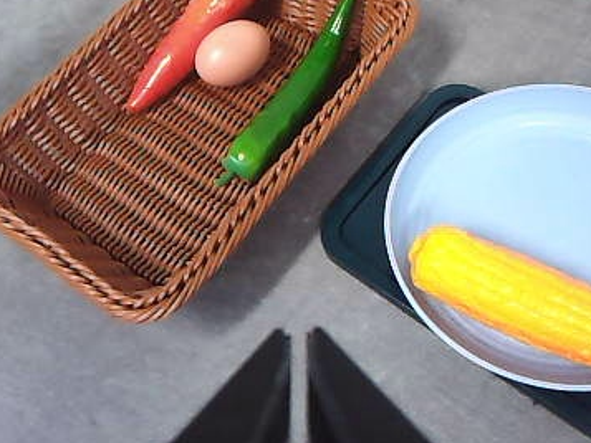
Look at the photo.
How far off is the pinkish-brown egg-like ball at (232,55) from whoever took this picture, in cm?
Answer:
52.7 centimetres
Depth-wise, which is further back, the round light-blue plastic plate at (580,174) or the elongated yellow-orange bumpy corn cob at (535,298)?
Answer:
The round light-blue plastic plate
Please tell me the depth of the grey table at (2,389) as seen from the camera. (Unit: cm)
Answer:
47.0 centimetres
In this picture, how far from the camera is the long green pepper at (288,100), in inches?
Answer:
20.1 inches
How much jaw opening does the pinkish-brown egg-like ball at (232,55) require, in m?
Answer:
0.052 metres
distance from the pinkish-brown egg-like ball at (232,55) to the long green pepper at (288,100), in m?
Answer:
0.055 metres
